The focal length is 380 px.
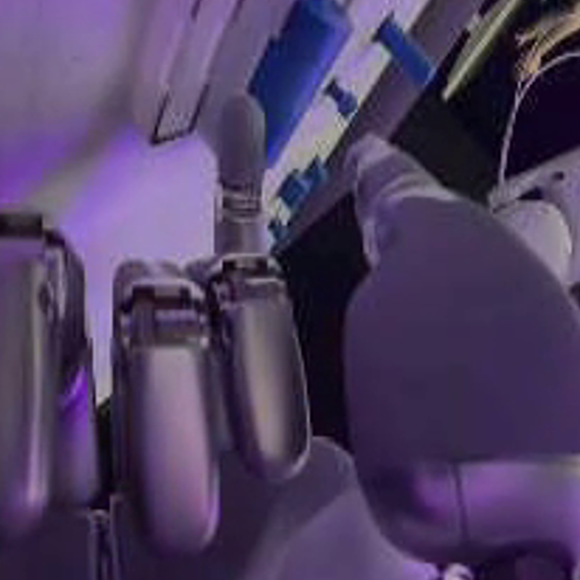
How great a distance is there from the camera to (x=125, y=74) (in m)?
0.098

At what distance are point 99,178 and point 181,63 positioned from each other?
1.85 inches

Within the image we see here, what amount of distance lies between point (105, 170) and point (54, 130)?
31mm

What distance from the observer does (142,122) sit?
0.112 metres

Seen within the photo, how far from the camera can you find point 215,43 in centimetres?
10.2

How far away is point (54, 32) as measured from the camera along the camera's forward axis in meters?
0.070

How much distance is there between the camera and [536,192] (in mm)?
347

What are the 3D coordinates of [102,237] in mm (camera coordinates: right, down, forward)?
(-79, -16, 149)

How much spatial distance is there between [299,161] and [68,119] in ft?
0.703

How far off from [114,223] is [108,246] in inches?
0.46

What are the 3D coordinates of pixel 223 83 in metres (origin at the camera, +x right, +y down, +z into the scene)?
(-0.023, -0.056, 0.120)

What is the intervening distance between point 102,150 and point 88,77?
27 mm

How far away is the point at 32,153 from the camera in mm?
89

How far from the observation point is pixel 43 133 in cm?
8.8

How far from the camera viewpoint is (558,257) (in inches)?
12.17

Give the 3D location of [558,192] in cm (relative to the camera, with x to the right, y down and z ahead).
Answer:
(28.3, -7.4, 33.2)

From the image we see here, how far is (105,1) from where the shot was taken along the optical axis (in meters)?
0.075
